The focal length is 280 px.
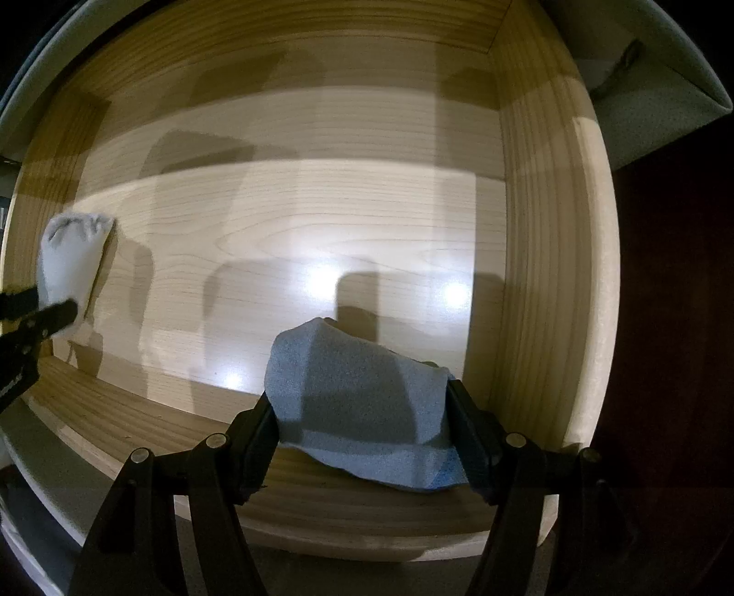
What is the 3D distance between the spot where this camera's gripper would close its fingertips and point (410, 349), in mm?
34

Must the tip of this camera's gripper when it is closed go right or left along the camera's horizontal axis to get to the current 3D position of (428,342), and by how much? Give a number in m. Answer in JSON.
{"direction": "right", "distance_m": 0.033}

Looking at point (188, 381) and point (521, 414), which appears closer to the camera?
point (521, 414)

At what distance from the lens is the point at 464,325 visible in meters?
0.148

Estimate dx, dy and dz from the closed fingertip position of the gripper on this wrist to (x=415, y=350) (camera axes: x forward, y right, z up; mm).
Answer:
(20, 26, 15)

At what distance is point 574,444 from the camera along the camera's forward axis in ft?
0.254

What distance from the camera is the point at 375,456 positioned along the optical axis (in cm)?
9.7

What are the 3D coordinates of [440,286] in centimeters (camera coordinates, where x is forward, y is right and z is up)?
(14.8, 4.0, 1.3)

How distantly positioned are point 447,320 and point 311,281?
0.076 m

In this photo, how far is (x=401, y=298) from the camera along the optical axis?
0.487ft

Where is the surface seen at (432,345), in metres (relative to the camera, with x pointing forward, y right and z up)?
(0.149, 0.036, -0.019)

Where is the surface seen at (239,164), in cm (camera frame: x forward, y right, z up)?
(14.8, -7.8, 9.1)

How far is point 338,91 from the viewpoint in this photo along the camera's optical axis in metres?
0.143

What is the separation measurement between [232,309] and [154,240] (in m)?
0.083

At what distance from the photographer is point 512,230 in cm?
13.9

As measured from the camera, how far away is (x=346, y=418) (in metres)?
0.096

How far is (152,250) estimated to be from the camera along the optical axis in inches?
5.98

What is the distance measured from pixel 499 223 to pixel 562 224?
0.052 metres

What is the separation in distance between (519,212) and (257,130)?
0.168 meters

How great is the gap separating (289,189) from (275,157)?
0.025 meters

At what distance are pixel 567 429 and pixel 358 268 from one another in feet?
0.413

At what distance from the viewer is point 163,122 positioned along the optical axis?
147 mm

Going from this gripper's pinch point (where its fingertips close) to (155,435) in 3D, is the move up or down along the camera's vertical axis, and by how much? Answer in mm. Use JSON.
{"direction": "down", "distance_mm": 41}
